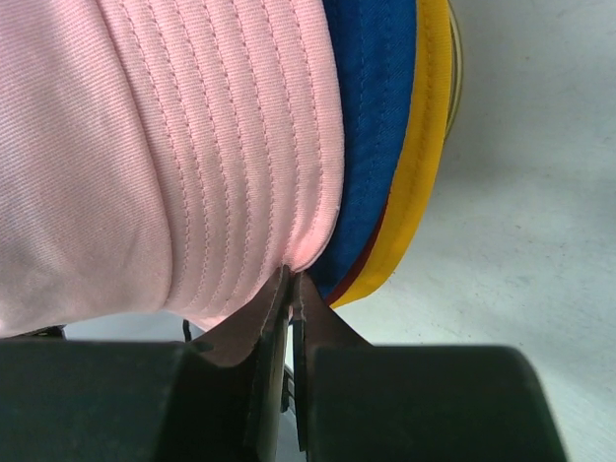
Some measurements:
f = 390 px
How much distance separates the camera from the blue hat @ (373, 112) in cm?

13.0 cm

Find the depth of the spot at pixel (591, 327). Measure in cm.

18.1 cm

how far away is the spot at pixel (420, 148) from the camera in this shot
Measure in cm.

13.8 cm

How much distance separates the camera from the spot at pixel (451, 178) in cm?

22.7 cm

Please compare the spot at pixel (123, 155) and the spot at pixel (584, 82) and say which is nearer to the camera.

The spot at pixel (123, 155)

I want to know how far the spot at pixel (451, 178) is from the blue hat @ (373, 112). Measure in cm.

11.6 cm

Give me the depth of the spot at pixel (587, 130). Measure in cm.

16.5 cm

